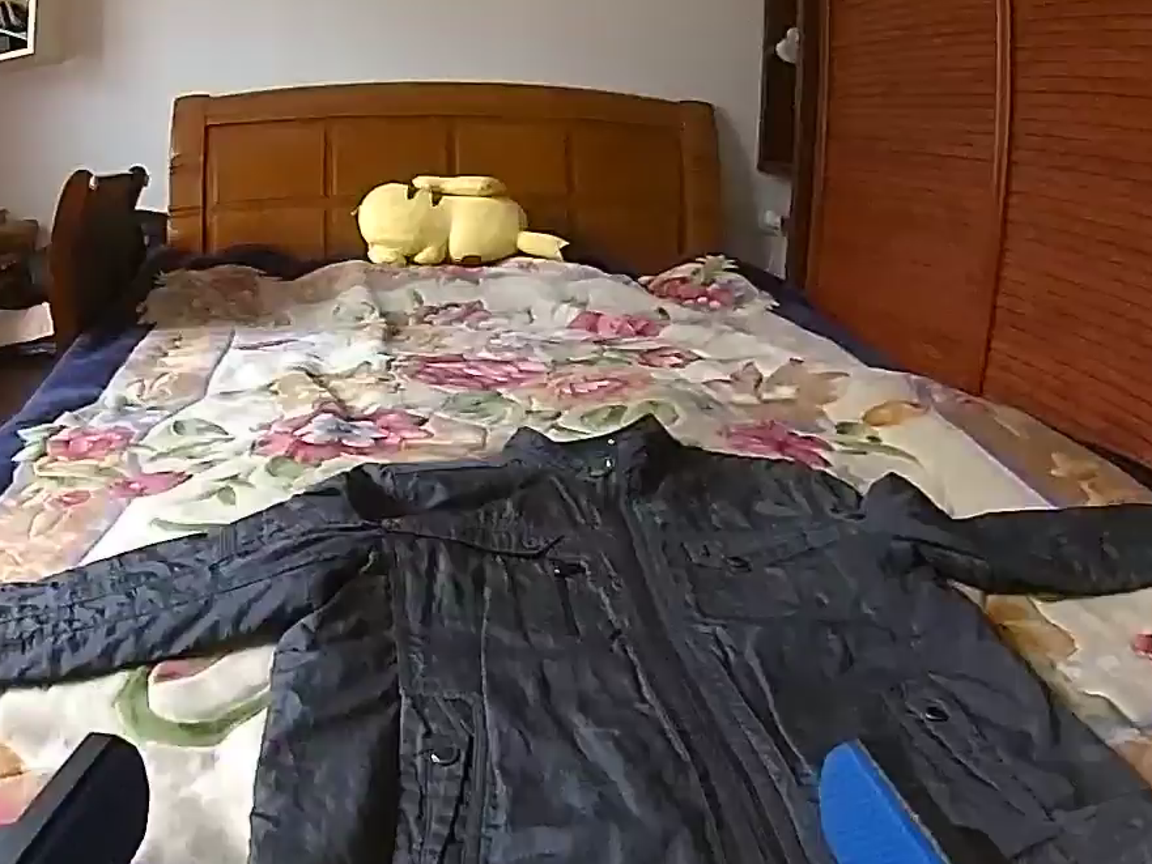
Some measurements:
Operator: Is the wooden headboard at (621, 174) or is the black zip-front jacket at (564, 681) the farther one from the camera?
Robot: wooden headboard
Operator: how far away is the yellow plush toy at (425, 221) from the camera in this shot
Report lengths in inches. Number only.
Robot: 66.2
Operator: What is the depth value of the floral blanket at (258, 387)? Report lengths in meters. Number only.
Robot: 1.097
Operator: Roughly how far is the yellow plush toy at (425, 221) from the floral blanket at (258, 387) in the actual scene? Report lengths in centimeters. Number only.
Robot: 77.5
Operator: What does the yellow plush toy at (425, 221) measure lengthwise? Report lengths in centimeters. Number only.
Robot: 37.1
